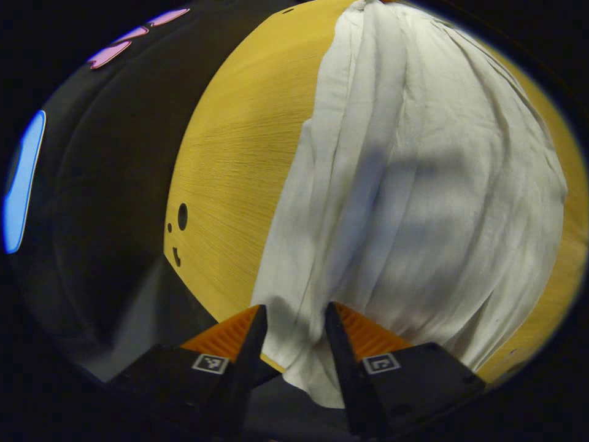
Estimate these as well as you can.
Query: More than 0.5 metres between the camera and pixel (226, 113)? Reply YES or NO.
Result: NO
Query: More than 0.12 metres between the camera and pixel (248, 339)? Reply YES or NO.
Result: NO
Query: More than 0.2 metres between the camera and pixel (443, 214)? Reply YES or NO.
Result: NO
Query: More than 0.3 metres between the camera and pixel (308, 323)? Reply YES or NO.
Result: NO
